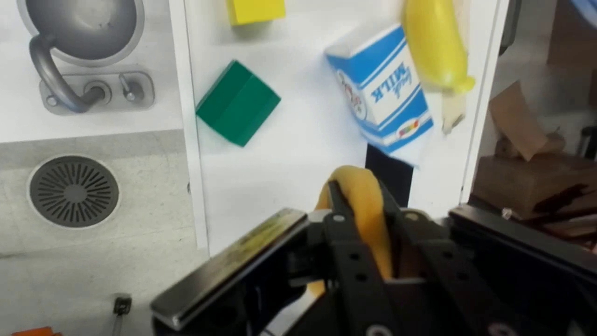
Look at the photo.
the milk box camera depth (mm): 221
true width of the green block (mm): 36
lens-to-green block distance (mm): 198
